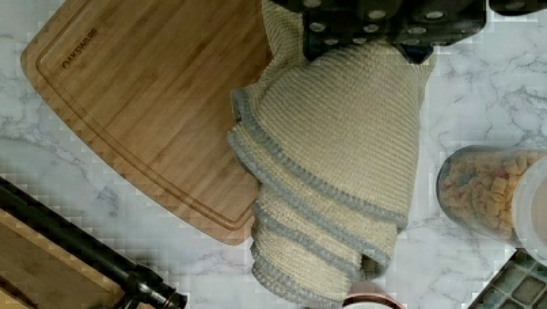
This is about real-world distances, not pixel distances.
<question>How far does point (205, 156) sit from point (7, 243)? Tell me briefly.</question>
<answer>Around 0.203 m, point to point.</answer>
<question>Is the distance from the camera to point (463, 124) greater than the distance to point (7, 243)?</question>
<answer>yes</answer>
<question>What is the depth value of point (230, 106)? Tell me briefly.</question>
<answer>I'd estimate 0.441 m.</answer>
